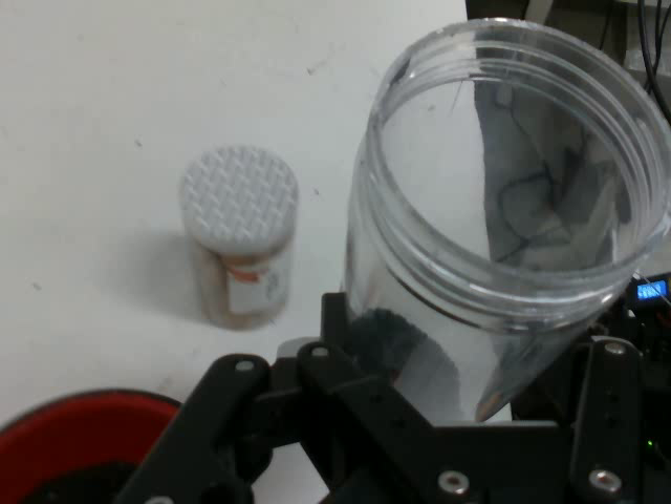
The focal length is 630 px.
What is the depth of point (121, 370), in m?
0.407
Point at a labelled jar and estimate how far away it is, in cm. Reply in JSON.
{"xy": [238, 193], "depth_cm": 34.3}
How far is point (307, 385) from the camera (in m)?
0.138
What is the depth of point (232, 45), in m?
0.568
